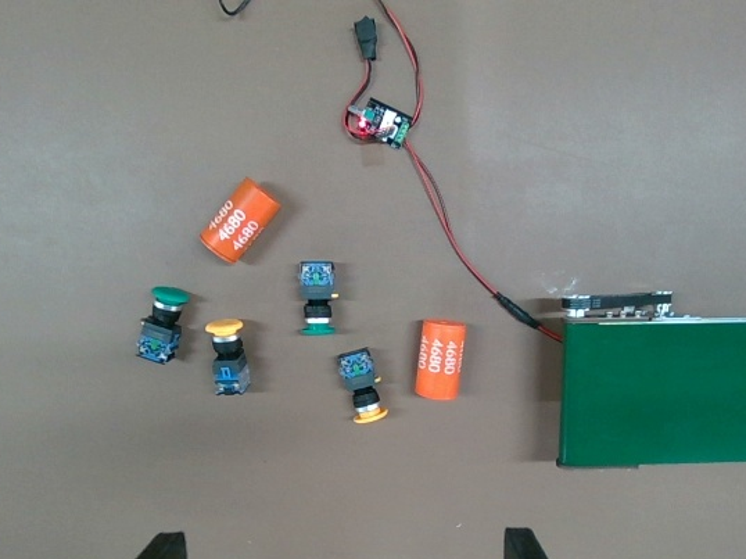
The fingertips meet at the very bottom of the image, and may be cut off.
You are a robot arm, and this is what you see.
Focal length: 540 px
Prompt: What is the two-direction offset between the gripper axis and the orange cylinder at (250,208), in centimetres?
Response: 12.3cm to the left / 15.9cm up

Prompt: What's the forward offset of the orange cylinder at (250,208) from the fingertips along the tool axis, in centimetres?
Response: 38.7cm

